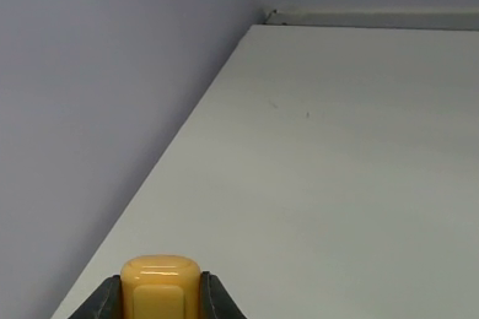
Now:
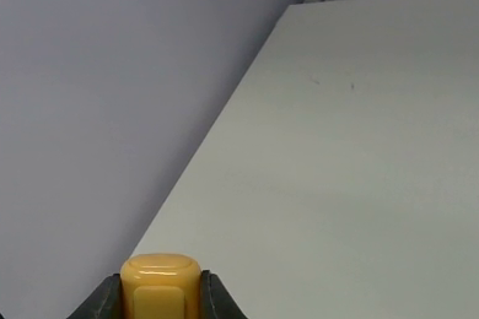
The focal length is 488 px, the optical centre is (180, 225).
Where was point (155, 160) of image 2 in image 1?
[115, 171]
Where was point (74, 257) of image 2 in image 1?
[30, 266]
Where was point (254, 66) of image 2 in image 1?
[216, 83]
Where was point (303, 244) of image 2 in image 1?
[256, 266]
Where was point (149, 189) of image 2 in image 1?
[108, 200]
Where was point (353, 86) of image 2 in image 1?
[309, 113]
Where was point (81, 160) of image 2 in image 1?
[41, 170]
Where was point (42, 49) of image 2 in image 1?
[4, 59]
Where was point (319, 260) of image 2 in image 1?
[270, 283]
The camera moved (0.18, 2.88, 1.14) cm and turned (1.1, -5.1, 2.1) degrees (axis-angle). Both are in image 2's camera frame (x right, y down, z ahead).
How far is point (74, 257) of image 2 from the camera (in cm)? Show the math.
In image 1: (30, 266)
Lens distortion: small
With the camera's turn undone = (30, 266) rotated by (-1.1, 5.1, -2.1) degrees = (78, 279)
Shift in y = 279 - 257 = 22 px
Pixels from centre = 279 - 225 = 54 px
Depth = (focal length * move down - pixels from centre * move ahead) / shift = (488 * 2.88 - 54 * 1.14) / 22 = (1405.44 - 61.56) / 22 = 1343.88 / 22 = 61.1 cm
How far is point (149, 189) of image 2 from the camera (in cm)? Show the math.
In image 1: (108, 200)
Lens distortion: small
With the camera's turn undone = (108, 200) rotated by (-1.1, 5.1, -2.1) degrees = (151, 211)
Shift in y = 211 - 189 = 22 px
Pixels from centre = 211 - 225 = -14 px
Depth = (focal length * move down - pixels from centre * move ahead) / shift = (488 * 2.88 - (-14) * 1.14) / 22 = (1405.44 - (-15.96)) / 22 = 1421.4 / 22 = 64.6 cm
